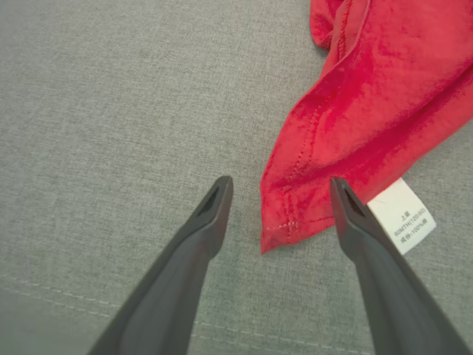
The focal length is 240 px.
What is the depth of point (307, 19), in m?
0.190
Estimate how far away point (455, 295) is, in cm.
11.7
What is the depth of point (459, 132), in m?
0.148
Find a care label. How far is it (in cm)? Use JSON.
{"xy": [401, 216], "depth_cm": 12.5}
